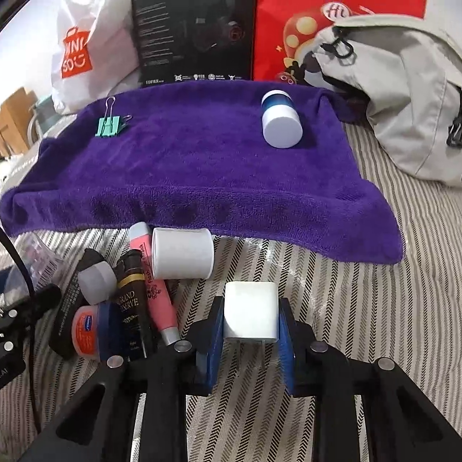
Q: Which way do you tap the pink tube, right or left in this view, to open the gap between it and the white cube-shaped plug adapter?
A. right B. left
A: B.
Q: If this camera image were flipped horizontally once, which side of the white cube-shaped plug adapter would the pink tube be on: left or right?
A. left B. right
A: B.
